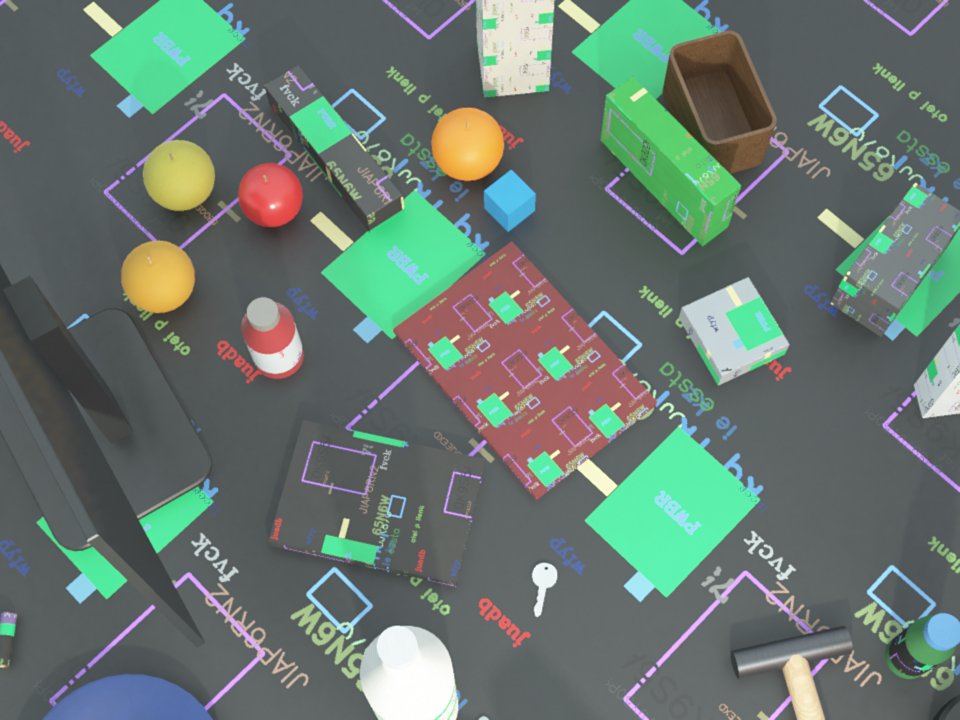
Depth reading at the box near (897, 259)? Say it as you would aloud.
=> one hundred forty-six centimetres
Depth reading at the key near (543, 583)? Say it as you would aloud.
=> one hundred forty-one centimetres
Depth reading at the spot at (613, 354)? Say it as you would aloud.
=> one hundred forty-nine centimetres
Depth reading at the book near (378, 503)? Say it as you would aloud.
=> one hundred forty-three centimetres
